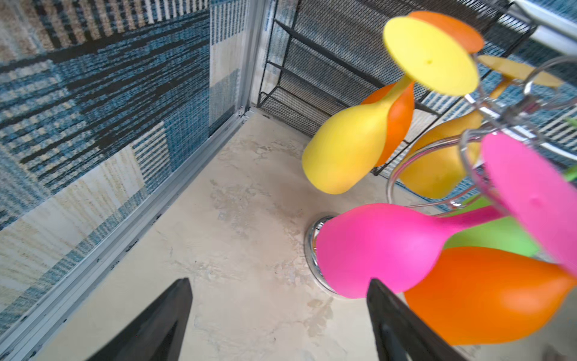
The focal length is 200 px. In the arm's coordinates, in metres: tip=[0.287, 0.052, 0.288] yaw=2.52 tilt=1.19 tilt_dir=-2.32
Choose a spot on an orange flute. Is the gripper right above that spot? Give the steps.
Orange flute: pixel (489, 295)
Where the gripper would land: (226, 337)
Gap right in the picture ≈ 0.193 m
Gap up in the picture ≈ 0.014 m
Picture right, in the arm's axes = (cos(yaw), sin(yaw)) = (cos(2.52), sin(2.52)) = (-0.813, 0.582)
Picture up, in the arm's axes = (-sin(yaw), cos(yaw)) = (-0.582, -0.813)
Move = gap right × picture right + gap up × picture up = 0.193 × (-0.813, 0.582) + 0.014 × (-0.582, -0.813) = (-0.165, 0.101) m
Goal = tip + move = (0.287, 0.052) + (-0.165, 0.101) = (0.122, 0.153) m
Distance to move = √((-0.165)² + 0.101²) = 0.193 m
Lined up (within 0.02 m)? 0.193 ≥ 0.02, so no
